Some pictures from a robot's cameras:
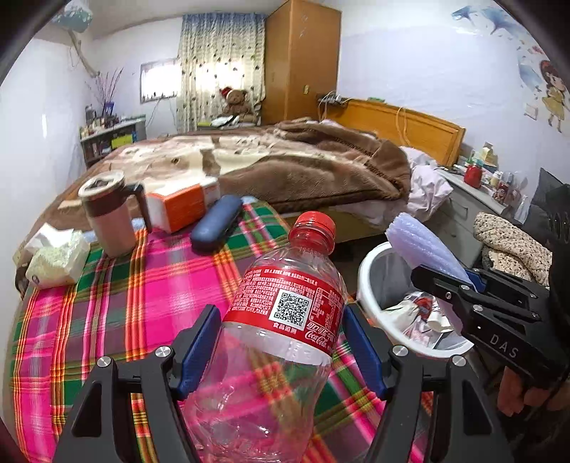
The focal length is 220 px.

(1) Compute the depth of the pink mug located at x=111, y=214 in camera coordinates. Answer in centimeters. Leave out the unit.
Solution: 26.2
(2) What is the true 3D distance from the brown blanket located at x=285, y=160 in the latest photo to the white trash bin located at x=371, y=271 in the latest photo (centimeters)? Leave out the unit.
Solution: 58.9
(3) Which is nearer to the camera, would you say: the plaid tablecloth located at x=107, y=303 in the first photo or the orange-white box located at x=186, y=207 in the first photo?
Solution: plaid tablecloth
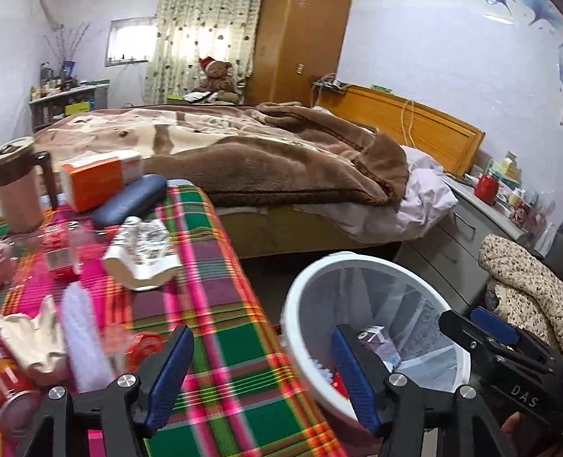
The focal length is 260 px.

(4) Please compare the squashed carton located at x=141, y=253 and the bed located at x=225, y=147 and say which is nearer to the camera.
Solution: squashed carton
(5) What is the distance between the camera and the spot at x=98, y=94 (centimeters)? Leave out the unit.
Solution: 167.9
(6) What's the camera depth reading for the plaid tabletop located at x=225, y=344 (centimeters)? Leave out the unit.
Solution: 20.0
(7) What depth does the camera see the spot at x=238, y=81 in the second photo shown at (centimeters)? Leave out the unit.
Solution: 233.7
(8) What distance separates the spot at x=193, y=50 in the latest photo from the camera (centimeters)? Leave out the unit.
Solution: 201.9
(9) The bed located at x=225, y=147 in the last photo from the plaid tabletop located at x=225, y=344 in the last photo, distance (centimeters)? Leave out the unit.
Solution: 59.3
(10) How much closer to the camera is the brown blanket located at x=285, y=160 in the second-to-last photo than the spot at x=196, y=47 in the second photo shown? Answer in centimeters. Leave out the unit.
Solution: 123.1
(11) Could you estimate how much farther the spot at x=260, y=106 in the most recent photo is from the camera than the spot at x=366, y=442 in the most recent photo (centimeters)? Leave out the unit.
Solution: 136.2
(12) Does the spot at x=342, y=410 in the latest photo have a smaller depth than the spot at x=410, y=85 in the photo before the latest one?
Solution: Yes
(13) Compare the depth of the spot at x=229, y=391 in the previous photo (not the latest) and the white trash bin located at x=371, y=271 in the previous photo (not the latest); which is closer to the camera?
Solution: spot at x=229, y=391 in the previous photo (not the latest)
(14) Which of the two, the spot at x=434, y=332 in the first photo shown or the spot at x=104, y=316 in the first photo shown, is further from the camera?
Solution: spot at x=434, y=332 in the first photo shown
